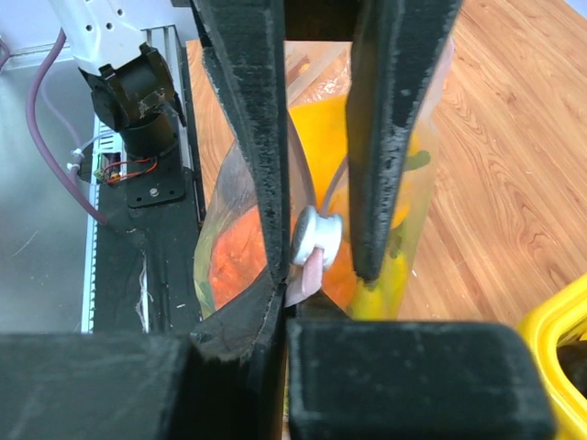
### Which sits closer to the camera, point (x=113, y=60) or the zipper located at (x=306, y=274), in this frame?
Looks like the zipper located at (x=306, y=274).

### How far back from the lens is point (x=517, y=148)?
Close to 51.6 centimeters.

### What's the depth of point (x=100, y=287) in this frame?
Estimated at 43.0 centimeters.

